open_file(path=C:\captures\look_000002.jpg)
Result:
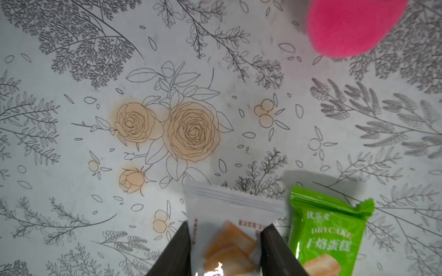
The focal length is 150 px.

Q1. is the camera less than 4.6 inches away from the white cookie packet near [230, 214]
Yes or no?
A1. Yes.

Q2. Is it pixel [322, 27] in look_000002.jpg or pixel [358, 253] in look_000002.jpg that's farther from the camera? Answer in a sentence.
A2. Pixel [358, 253] in look_000002.jpg sits farther back.

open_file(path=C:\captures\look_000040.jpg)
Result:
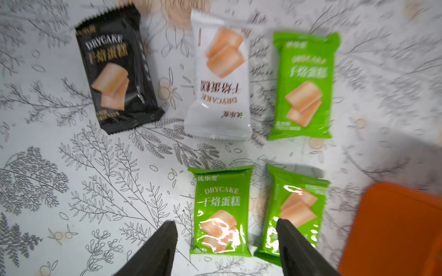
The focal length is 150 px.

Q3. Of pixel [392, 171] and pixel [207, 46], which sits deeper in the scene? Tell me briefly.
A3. Probably pixel [392, 171].

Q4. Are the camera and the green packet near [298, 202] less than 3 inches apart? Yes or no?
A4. No.

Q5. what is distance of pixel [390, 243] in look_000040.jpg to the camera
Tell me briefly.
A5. 4.2 inches.

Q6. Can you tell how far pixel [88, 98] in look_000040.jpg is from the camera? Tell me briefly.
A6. Estimated at 5.3 inches.

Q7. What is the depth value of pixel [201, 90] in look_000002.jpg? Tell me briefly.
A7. Roughly 4.2 inches from the viewpoint.

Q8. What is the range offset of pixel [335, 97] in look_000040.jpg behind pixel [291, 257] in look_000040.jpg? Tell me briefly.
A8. 2.4 inches, approximately.

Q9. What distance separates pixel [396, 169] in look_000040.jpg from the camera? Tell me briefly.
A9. 5.6 inches or so.

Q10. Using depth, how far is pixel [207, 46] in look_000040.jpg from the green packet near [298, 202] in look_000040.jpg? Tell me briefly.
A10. Straight line: 5.4 inches.

